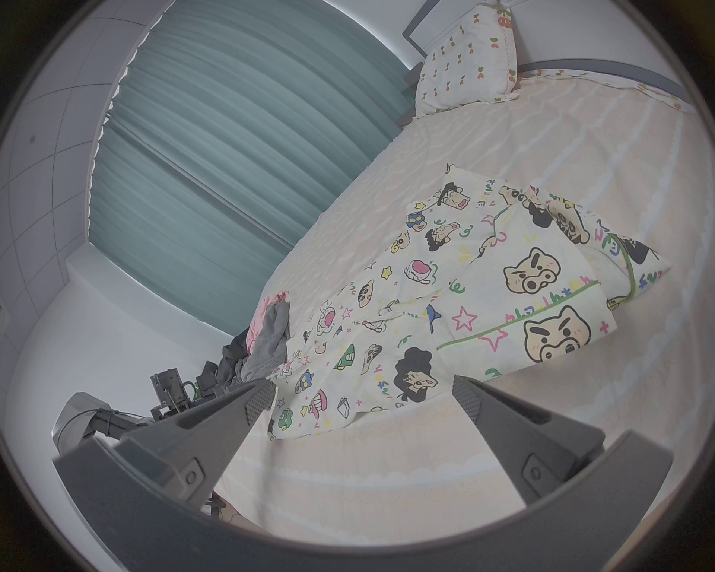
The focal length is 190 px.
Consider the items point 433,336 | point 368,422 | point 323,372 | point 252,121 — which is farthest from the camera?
point 252,121

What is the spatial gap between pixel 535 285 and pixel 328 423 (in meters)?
0.30

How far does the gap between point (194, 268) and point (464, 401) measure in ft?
7.75

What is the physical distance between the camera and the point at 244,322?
216.1 centimetres

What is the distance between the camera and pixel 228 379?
646 mm

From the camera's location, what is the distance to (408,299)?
0.27m

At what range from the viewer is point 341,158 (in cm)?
127.0

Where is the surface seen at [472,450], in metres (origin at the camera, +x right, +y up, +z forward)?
(0.097, -0.138, 0.116)

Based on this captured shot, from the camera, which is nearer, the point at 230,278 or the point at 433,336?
the point at 433,336

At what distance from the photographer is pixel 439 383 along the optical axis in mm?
170

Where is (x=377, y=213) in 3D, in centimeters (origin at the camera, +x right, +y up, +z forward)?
(5.5, 20.0, 51.1)

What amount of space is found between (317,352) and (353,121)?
1.50m

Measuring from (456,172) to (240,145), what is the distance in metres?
1.58

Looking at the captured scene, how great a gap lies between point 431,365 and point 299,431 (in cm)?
26.0

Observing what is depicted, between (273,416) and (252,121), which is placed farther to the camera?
(252,121)

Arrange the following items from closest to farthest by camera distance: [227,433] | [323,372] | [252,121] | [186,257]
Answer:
[227,433] < [323,372] < [252,121] < [186,257]

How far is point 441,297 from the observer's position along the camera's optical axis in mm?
199

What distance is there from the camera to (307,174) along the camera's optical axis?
4.301 feet

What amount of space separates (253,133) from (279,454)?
173.4 cm

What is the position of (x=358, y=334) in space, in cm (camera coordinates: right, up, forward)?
(0.1, -7.9, 31.6)

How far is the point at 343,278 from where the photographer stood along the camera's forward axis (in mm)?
460

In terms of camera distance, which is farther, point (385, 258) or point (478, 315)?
point (385, 258)

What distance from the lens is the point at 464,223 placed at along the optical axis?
246mm
